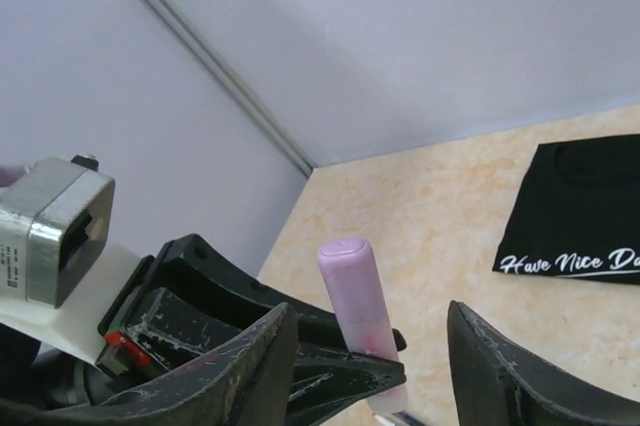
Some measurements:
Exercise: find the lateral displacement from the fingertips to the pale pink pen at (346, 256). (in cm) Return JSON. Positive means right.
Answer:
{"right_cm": -1.2}
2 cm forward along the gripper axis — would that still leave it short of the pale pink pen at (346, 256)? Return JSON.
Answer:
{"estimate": true}
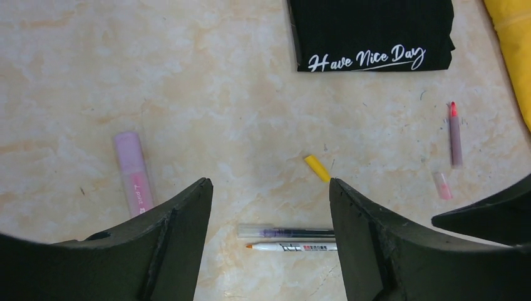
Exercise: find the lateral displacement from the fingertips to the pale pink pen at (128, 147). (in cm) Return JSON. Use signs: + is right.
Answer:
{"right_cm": -15.4}
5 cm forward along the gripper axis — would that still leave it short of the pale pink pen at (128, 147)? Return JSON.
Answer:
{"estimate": true}
